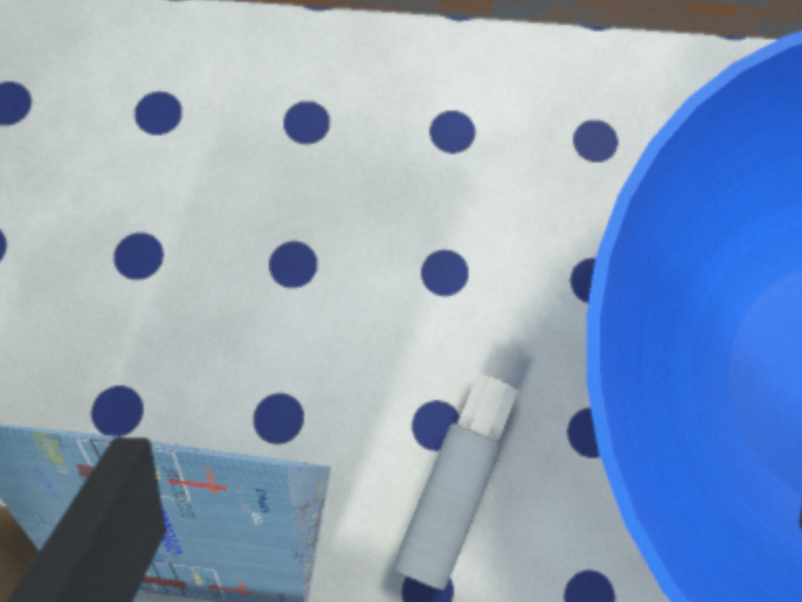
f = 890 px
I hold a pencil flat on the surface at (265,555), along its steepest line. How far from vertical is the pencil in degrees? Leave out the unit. 25
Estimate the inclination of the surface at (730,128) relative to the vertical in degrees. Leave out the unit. 26
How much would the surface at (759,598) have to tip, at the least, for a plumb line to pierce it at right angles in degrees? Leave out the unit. 53
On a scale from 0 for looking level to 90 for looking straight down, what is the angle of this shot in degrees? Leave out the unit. 80
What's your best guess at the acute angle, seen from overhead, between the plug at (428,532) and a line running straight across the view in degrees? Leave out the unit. 67
